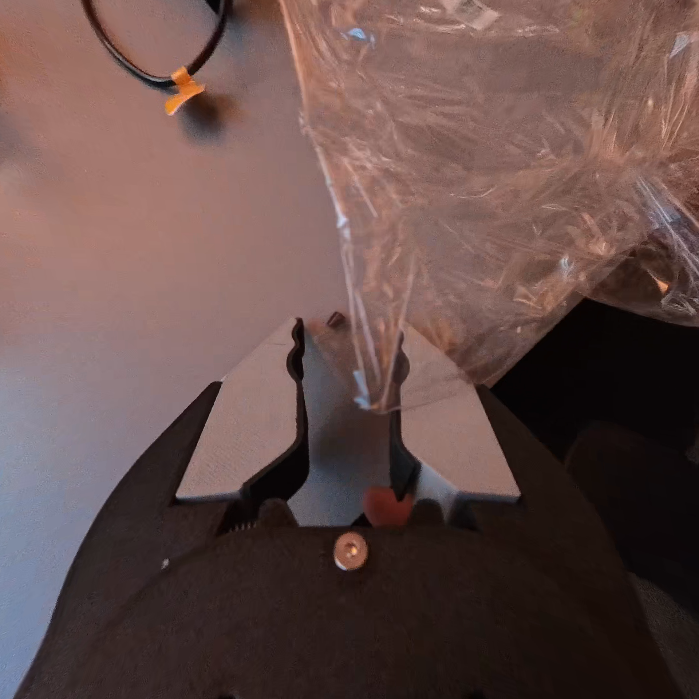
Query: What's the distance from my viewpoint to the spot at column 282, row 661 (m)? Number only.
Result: 0.039
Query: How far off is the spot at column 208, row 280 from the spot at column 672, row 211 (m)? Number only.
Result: 0.275
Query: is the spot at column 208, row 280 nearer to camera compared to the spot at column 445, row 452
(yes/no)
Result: No
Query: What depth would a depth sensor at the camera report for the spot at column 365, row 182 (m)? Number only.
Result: 0.176
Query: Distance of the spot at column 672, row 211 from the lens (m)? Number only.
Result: 0.176
